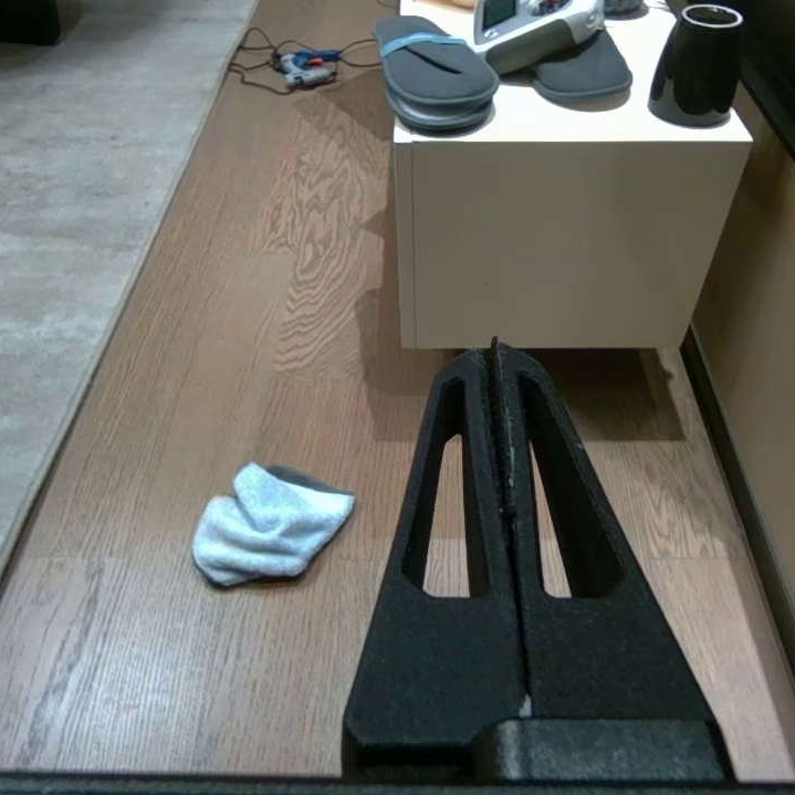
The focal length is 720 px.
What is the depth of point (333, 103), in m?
1.677
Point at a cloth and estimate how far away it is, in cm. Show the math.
Pixel: (270, 539)
Edge pixels: (232, 496), (309, 561)
Size in pixels = √((309 - 232)² + (561 - 496)²) = 101 px
Actual size ≈ 12.6 cm
Distance from the camera = focal length · actual size / size in pixels = 720 · 12.6 / 101 = 89.8 cm
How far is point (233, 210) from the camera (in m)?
1.368
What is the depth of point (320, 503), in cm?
87.8
